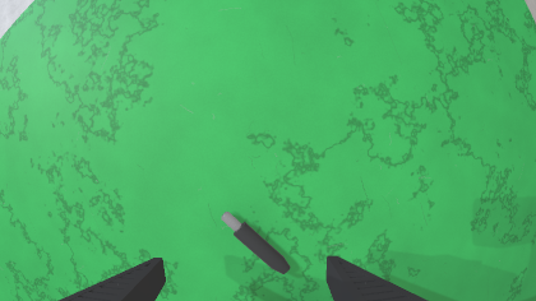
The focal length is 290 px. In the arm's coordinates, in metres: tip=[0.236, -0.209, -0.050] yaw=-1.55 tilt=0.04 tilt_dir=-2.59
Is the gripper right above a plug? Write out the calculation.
Plug: at (257, 244)
Going straight down, the gripper lands at: (246, 243)
Offset right in the image ~ 0.006 m
Offset up in the image ~ 0.004 m
Image right, in the arm's axes = (cos(yaw), sin(yaw)) = (cos(-1.55), sin(-1.55)) = (0.021, -1.000)
Image up, in the arm's axes = (-sin(yaw), cos(yaw)) = (1.000, 0.021)
Move = offset right * image right + offset up * image up = 0.006 * (0.021, -1.000) + 0.004 * (1.000, 0.021) = (0.004, -0.006) m
Goal = tip + move = (0.236, -0.209) + (0.004, -0.006) = (0.240, -0.215) m
Distance to move = sqrt(0.004**2 + (-0.006)**2) = 0.007 m
Lined up (within 0.02 m)? 0.007 < 0.02, so yes
